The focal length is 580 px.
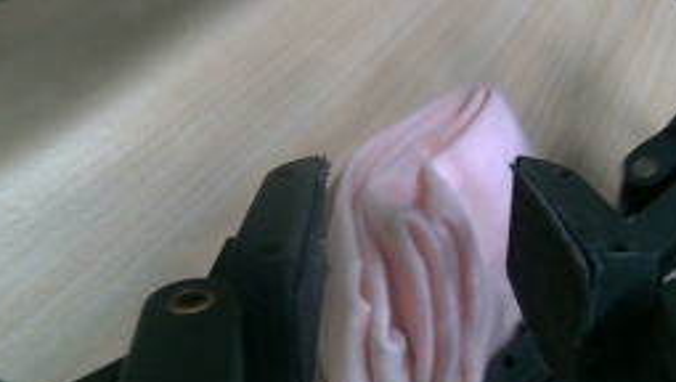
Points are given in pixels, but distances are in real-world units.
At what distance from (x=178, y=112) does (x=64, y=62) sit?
0.080 feet

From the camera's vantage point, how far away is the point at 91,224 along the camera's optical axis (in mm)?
111

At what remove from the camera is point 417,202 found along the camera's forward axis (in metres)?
0.117

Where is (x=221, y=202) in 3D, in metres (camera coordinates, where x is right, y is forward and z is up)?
(-0.025, 0.127, -0.002)

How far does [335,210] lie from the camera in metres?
0.120

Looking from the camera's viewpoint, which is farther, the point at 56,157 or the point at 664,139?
the point at 664,139

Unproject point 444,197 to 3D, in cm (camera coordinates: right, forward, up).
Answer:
(2.2, 11.7, -0.1)

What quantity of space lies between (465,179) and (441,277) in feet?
0.083

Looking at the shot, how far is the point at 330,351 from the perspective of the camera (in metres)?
0.123

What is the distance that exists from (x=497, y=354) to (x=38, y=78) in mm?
105

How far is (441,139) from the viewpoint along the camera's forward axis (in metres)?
0.131

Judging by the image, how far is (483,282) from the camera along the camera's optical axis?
0.366 ft

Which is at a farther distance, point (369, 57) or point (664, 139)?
point (369, 57)

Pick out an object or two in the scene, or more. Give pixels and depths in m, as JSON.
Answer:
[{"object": "bunched sock", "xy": [425, 274], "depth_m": 0.115}]

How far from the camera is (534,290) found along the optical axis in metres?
0.088

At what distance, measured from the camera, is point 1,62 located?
0.360 ft

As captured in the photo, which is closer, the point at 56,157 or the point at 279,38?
the point at 56,157

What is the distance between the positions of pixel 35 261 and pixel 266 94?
0.210 feet
